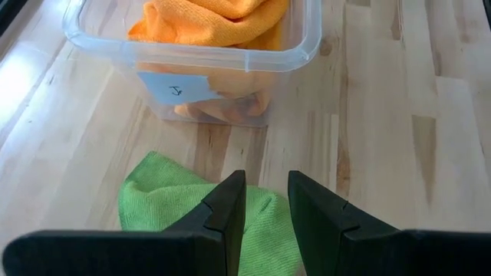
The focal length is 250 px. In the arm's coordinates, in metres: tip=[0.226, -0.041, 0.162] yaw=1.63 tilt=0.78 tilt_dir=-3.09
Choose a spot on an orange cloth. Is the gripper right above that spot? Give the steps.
Orange cloth: at (219, 23)
Where the gripper would land: (258, 220)
Offset right in the picture ≈ -0.035 m
Offset up in the picture ≈ 0.149 m
Picture right, in the arm's axes = (cos(yaw), sin(yaw)) = (cos(1.63), sin(1.63)) = (-0.059, 0.998)
Picture up, in the arm's axes = (-sin(yaw), cos(yaw)) = (-0.998, -0.059)
Move = offset right · picture right + offset up · picture up = -0.035 · (-0.059, 0.998) + 0.149 · (-0.998, -0.059) = (-0.147, -0.044) m
Goal = tip + move = (0.226, -0.041) + (-0.147, -0.044) = (0.079, -0.085) m
Distance to move = √((-0.147)² + (-0.044)²) = 0.153 m
Lined up (within 0.02 m)? 0.153 ≥ 0.02, so no
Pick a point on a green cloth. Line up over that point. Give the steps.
Green cloth: at (163, 191)
Where the gripper would land: (258, 220)
Offset right in the picture ≈ -0.093 m
Offset up in the picture ≈ 0.029 m
Picture right, in the arm's axes = (cos(yaw), sin(yaw)) = (cos(1.63), sin(1.63)) = (-0.059, 0.998)
Picture up, in the arm's axes = (-sin(yaw), cos(yaw)) = (-0.998, -0.059)
Move = offset right · picture right + offset up · picture up = -0.093 · (-0.059, 0.998) + 0.029 · (-0.998, -0.059) = (-0.023, -0.095) m
Goal = tip + move = (0.226, -0.041) + (-0.023, -0.095) = (0.203, -0.136) m
Distance to move = √((-0.023)² + (-0.095)²) = 0.098 m
Lined up before the move (within 0.02 m)? 0.098 ≥ 0.02, so no
